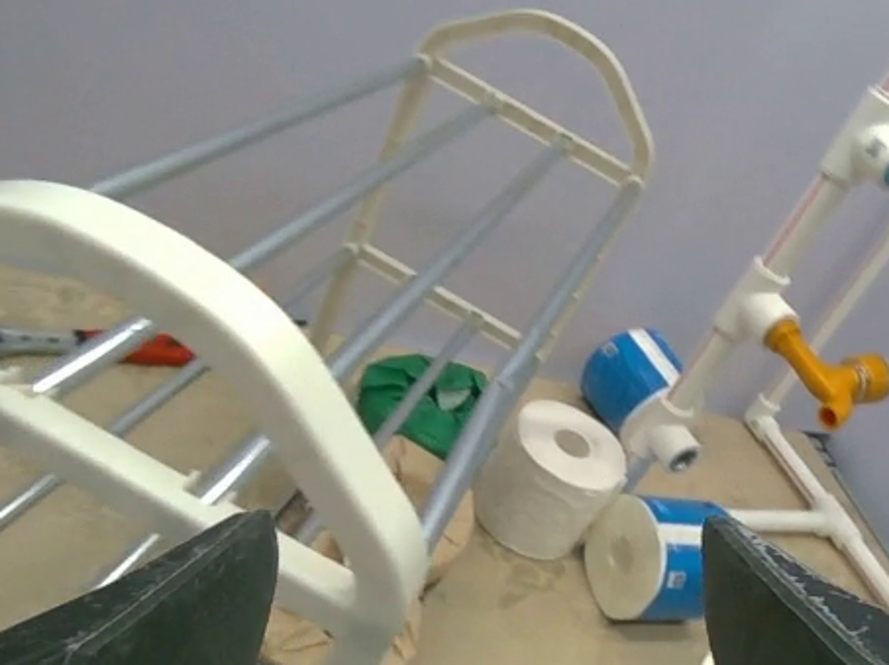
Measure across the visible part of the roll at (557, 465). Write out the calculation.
True span ≈ 14.5 cm
Edges: (502, 546), (591, 418)
Apparent span = √((591 - 502)² + (546 - 418)²) = 156 px
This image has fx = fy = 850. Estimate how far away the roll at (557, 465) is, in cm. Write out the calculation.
Distance = focal length · true span / apparent span = 850 · 14.5 / 156 = 79.0 cm
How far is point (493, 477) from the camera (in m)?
0.763
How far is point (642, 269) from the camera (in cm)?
97.5
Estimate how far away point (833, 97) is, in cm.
87.9
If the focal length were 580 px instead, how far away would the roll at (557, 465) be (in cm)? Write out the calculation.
Distance = focal length · true span / apparent span = 580 · 14.5 / 156 = 53.9 cm
